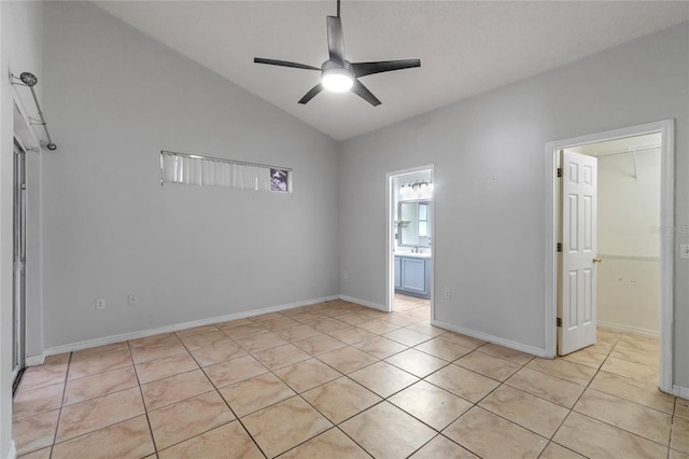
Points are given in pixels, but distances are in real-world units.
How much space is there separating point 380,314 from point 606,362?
2593mm

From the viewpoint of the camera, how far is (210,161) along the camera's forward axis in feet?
13.6

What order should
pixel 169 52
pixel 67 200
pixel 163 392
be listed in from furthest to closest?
pixel 169 52
pixel 67 200
pixel 163 392

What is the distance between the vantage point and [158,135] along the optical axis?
3771 millimetres

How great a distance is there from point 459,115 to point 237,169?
307 cm

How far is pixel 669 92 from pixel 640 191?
1710 mm

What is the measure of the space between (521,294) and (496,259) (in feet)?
1.44

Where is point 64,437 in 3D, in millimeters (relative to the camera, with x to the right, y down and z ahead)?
(-1771, 1316, 1921)

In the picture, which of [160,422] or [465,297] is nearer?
[160,422]

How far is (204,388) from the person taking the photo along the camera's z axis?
2506 millimetres

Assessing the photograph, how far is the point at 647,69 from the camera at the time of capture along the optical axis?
2457 mm

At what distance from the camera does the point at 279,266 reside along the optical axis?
15.8 ft

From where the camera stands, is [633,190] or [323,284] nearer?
[633,190]

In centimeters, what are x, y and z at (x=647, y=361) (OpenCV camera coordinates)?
(290, 126, 291)

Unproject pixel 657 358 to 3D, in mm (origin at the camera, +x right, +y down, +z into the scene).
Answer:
(3061, 1259, 2977)

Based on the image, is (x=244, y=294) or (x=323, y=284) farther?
(x=323, y=284)

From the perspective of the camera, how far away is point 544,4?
91.4 inches

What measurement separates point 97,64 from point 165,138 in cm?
96

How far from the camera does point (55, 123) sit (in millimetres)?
3184

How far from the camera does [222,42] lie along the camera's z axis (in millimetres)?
3551

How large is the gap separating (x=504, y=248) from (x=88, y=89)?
4894 millimetres

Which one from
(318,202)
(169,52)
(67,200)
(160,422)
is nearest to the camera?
(160,422)

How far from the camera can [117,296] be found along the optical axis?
3514mm
